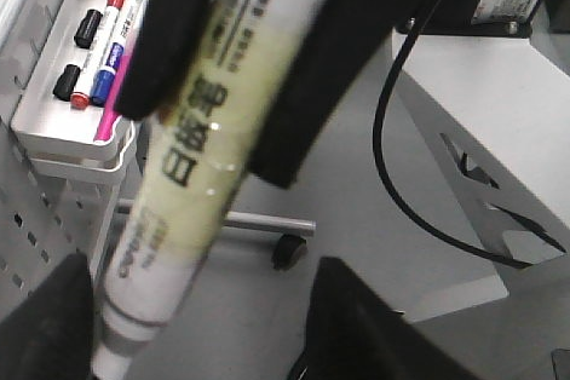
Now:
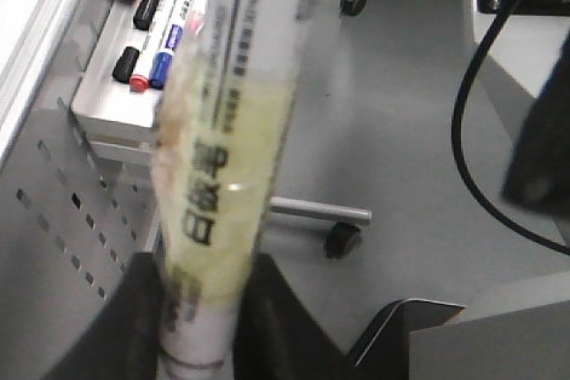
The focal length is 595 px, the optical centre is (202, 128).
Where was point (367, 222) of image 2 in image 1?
[311, 233]
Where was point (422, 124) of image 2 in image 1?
[363, 137]
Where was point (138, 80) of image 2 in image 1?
[79, 97]
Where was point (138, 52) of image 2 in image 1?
[79, 70]
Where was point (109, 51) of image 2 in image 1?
[50, 69]
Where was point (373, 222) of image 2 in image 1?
[317, 233]
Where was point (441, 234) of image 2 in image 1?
[381, 243]
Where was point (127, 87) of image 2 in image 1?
[68, 105]
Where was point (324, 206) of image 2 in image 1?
[272, 218]
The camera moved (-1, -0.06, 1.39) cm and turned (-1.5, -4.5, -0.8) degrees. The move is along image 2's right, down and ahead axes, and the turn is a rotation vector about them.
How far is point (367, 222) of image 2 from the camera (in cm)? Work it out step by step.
Same point in image 1: (311, 233)
Lens distortion: small
Without the rotation = (311, 233) rotated by (1.5, 4.5, 0.8) degrees = (358, 221)
Shift in x = 358 - 367 = -9 px, too small to triangulate
Depth by eye ≈ 110.7 cm
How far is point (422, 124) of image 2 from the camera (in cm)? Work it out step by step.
Same point in image 1: (363, 137)
Lens distortion: small
Without the rotation = (363, 137) rotated by (1.5, 4.5, 0.8) degrees = (414, 124)
Shift in x = 414 - 422 = -8 px, too small to triangulate
Depth by eye ≈ 126.4 cm
